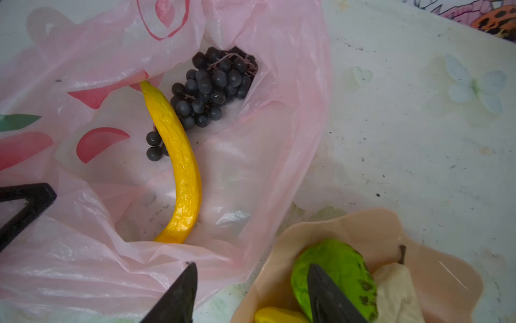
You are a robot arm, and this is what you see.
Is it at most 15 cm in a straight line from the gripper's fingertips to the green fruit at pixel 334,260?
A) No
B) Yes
B
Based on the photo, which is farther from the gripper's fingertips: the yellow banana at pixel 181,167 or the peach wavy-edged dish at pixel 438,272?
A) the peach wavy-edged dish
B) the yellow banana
A
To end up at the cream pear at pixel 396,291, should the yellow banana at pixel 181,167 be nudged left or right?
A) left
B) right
B
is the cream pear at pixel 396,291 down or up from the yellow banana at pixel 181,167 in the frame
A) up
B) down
B
